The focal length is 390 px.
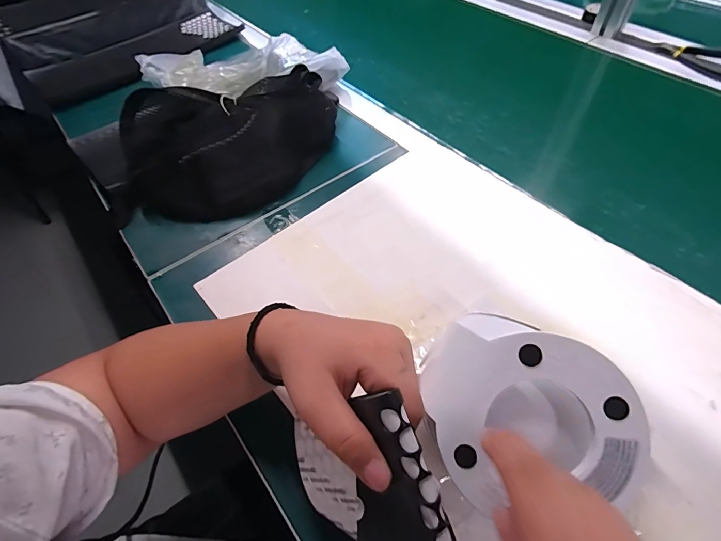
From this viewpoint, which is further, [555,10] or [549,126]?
[549,126]

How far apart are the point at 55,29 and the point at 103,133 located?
1.142 ft

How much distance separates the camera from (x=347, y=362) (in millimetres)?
199

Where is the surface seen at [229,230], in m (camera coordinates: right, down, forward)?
(-0.148, -0.045, 0.439)

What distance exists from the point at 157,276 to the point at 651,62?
83.4cm

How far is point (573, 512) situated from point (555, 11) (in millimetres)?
920

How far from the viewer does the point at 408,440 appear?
0.573 feet

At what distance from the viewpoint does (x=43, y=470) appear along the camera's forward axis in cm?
22.3

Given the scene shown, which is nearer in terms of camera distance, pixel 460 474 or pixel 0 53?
pixel 460 474

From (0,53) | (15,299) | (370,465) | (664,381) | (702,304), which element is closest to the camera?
(370,465)

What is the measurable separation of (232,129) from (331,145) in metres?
0.126

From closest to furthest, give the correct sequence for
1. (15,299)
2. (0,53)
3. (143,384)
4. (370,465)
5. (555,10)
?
(370,465) < (143,384) < (555,10) < (0,53) < (15,299)

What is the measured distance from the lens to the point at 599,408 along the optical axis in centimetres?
18.0

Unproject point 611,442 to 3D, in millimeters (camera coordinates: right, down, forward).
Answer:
(114, 78, 177)

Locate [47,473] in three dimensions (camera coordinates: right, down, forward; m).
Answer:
(-0.180, 0.117, 0.224)

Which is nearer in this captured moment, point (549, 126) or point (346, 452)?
point (346, 452)

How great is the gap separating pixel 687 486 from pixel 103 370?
43.0cm

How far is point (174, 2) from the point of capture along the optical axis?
783 millimetres

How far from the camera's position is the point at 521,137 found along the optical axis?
3.038 ft

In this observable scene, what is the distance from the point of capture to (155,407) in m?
0.288

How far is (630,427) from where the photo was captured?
176 millimetres

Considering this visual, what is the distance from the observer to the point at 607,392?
179 mm

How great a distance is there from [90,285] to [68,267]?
0.123 m
